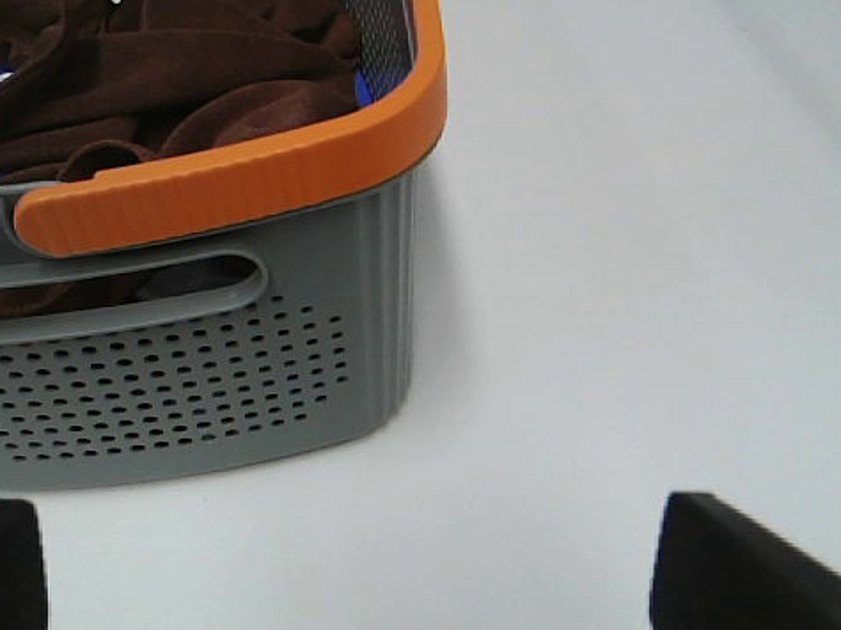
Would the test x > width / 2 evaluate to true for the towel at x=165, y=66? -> No
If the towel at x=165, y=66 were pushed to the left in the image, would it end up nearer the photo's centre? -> No
